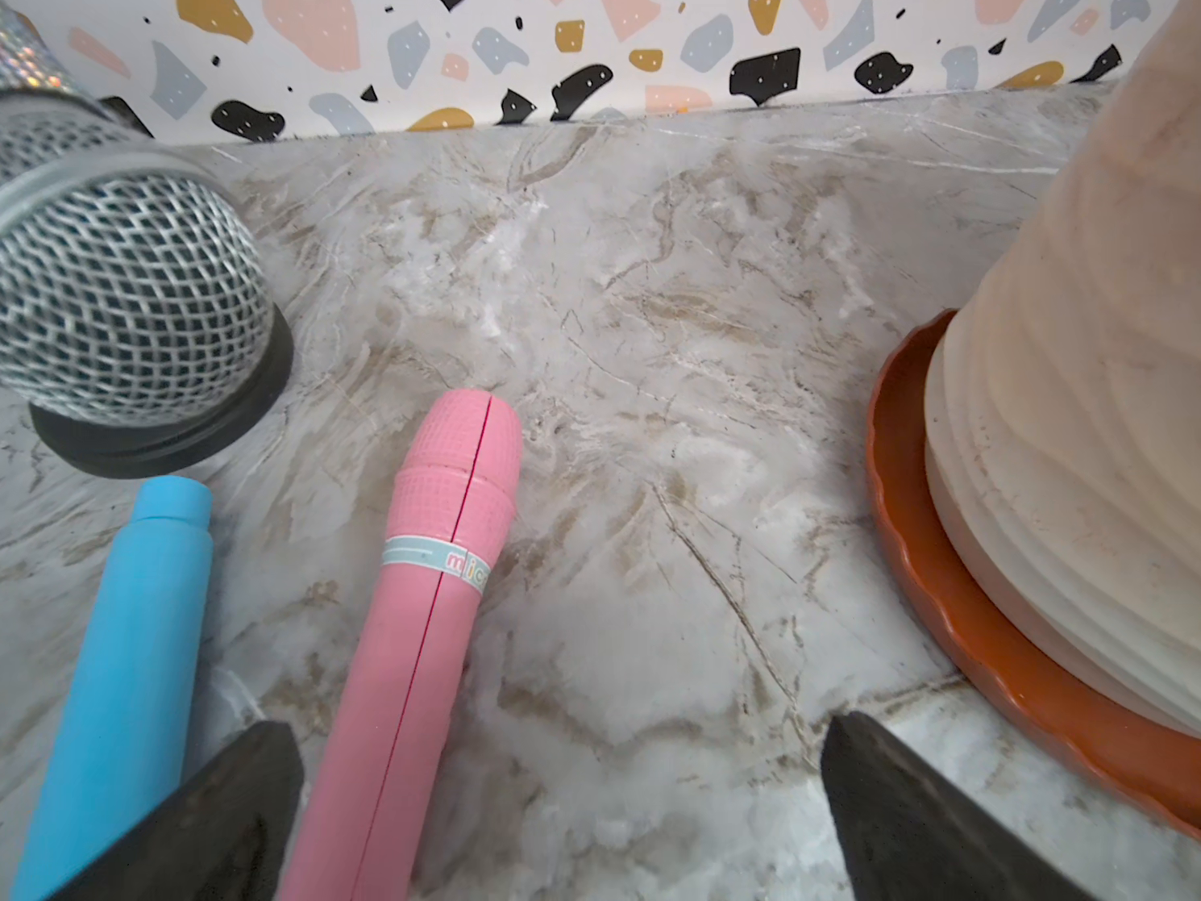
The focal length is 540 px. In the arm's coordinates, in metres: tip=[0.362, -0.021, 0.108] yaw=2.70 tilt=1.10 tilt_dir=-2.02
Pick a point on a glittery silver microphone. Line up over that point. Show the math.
Glittery silver microphone: at (93, 292)
Spot straight below the gripper: (559, 797)
Error right in the picture ≈ -0.075 m
Error up in the picture ≈ 0.053 m
Picture right, in the arm's axes = (cos(yaw), sin(yaw)) = (cos(2.70), sin(2.70)) = (-0.904, 0.427)
Picture up, in the arm's axes = (-sin(yaw), cos(yaw)) = (-0.427, -0.904)
Move = error right × picture right + error up × picture up = -0.075 × (-0.904, 0.427) + 0.053 × (-0.427, -0.904) = (0.045, -0.080) m
New position = tip + move = (0.362, -0.021) + (0.045, -0.080) = (0.407, -0.101) m
Length of the move = √(0.045² + (-0.080)²) = 0.092 m
Lined up before moving (within 0.02 m)? 0.092 ≥ 0.02, so no
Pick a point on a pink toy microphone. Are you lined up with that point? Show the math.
Pink toy microphone: at (441, 602)
Spot straight below the gripper: (559, 797)
Error right in the picture ≈ -0.037 m
Error up in the picture ≈ 0.046 m
Picture right, in the arm's axes = (cos(yaw), sin(yaw)) = (cos(2.70), sin(2.70)) = (-0.904, 0.427)
Picture up, in the arm's axes = (-sin(yaw), cos(yaw)) = (-0.427, -0.904)
Move = error right × picture right + error up × picture up = -0.037 × (-0.904, 0.427) + 0.046 × (-0.427, -0.904) = (0.014, -0.057) m
New position = tip + move = (0.362, -0.021) + (0.014, -0.057) = (0.376, -0.078) m
Length of the move = √(0.014² + (-0.057)²) = 0.059 m
Lined up (within 0.02 m)? 0.059 ≥ 0.02, so no
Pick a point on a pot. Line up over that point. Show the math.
Pot: at (1157, 401)
Spot straight below the gripper: (559, 797)
Error right in the picture ≈ 0.142 m
Error up in the picture ≈ 0.067 m
Picture right, in the arm's axes = (cos(yaw), sin(yaw)) = (cos(2.70), sin(2.70)) = (-0.904, 0.427)
Picture up, in the arm's axes = (-sin(yaw), cos(yaw)) = (-0.427, -0.904)
Move = error right × picture right + error up × picture up = 0.142 × (-0.904, 0.427) + 0.067 × (-0.427, -0.904) = (-0.157, 0.000) m
New position = tip + move = (0.362, -0.021) + (-0.157, 0.000) = (0.205, -0.021) m
Length of the move = √((-0.157)² + 0.000²) = 0.157 m
Lined up before moving (within 0.02 m)? 0.157 ≥ 0.02, so no
